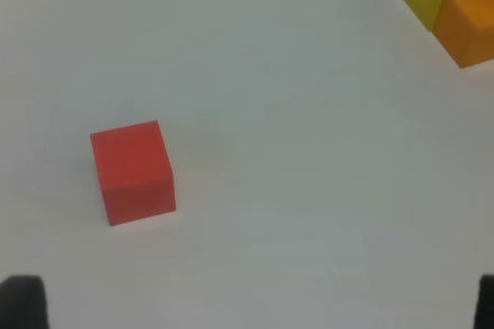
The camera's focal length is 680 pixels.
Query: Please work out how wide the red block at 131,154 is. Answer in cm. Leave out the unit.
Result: 3.9
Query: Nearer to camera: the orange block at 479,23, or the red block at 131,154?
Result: red block
